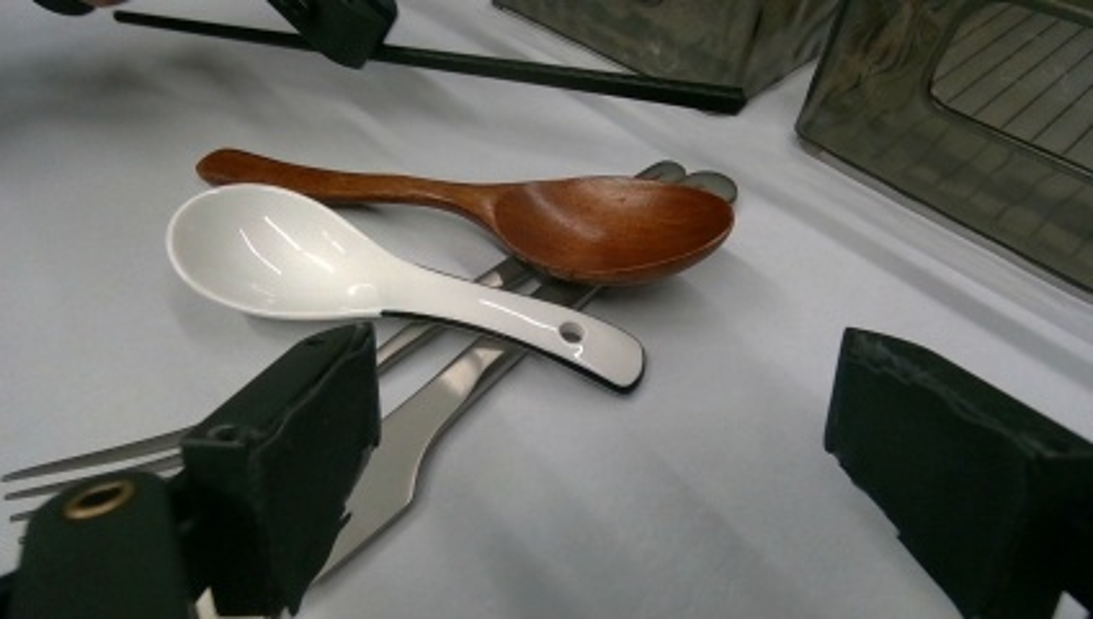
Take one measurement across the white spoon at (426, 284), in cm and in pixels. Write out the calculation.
Physical size ≈ 12.2 cm
Opposite edges: (167, 230), (606, 322)
Size in the image = √((606 − 167)² + (322 − 230)²) = 449 px
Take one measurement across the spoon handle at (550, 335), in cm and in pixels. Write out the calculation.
Physical size ≈ 6.8 cm
Opposite edges: (400, 286), (643, 366)
Size in the image = √((643 − 400)² + (366 − 286)²) = 256 px
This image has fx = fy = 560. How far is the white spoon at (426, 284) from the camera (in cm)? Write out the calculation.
Distance from the camera = focal length × physical size / size in the image = 560 × 12.2 / 449 = 15.2 cm
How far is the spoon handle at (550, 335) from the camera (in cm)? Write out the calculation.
Distance from the camera = focal length × physical size / size in the image = 560 × 6.8 / 256 = 14.9 cm
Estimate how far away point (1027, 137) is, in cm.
19.7
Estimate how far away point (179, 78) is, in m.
0.251
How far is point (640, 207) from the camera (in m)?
0.153
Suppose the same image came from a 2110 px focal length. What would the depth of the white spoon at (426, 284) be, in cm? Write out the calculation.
Distance from the camera = focal length × physical size / size in the image = 2110 × 12.2 / 449 = 57.3 cm
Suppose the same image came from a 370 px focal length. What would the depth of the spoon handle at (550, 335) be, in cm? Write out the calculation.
Distance from the camera = focal length × physical size / size in the image = 370 × 6.8 / 256 = 9.8 cm
